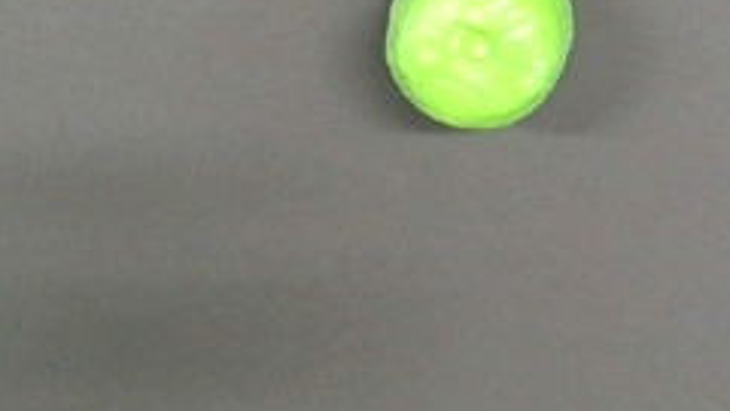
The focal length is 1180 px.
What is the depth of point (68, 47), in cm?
51.3
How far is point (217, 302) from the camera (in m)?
0.534
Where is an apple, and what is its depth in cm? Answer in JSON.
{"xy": [482, 31], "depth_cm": 44.1}
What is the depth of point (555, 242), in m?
0.527
